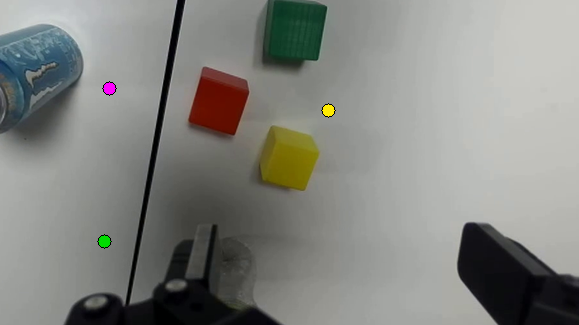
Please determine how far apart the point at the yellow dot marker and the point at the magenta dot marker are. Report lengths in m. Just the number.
0.241
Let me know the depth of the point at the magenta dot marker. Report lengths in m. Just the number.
0.465
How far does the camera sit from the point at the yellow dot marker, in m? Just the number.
0.507
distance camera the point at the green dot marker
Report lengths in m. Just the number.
0.540
